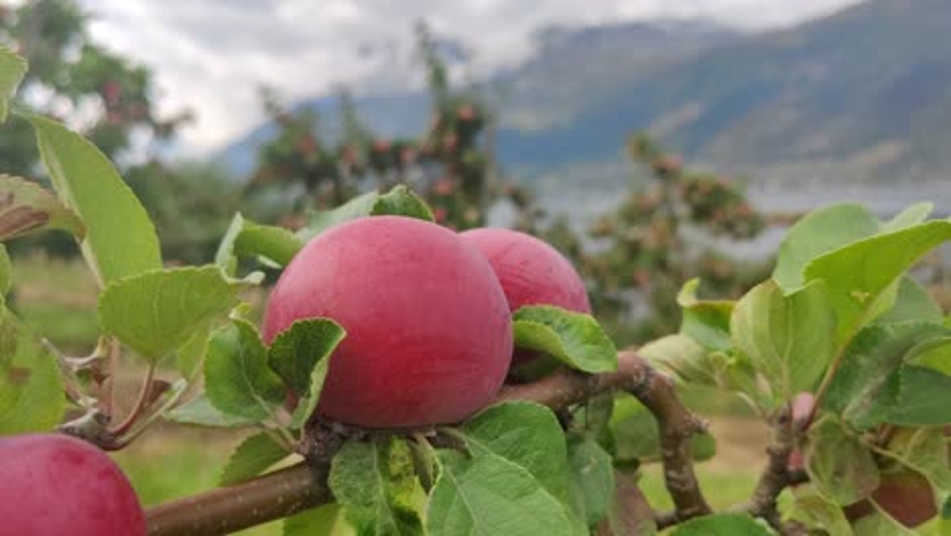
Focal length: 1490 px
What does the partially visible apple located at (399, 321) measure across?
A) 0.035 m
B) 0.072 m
B) 0.072 m

